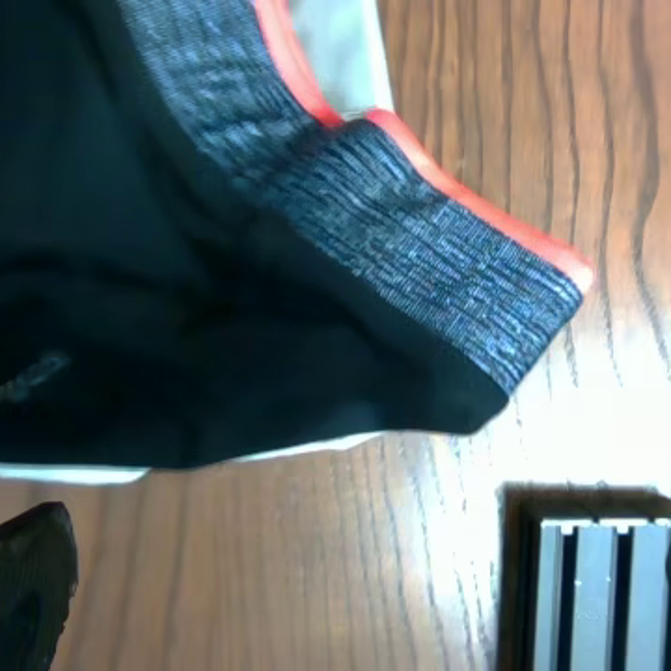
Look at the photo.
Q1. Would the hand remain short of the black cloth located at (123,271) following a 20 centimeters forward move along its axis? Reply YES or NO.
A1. NO

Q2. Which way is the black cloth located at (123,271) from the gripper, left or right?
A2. left

